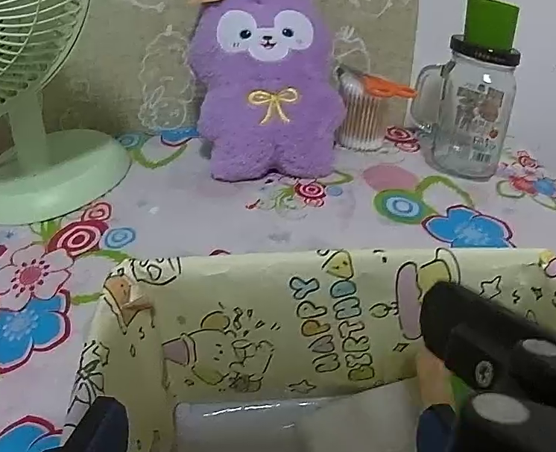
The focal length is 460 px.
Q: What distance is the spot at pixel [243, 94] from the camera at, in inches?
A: I'd say 15.7 in.
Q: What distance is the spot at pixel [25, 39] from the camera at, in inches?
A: 10.6 in, roughly.
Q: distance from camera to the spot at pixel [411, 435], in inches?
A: Maybe 6.8 in.
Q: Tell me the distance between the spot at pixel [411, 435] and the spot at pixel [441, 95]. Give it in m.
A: ~0.355 m
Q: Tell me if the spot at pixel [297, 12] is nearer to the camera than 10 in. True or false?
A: False.
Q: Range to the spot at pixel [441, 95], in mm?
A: About 429 mm from the camera.
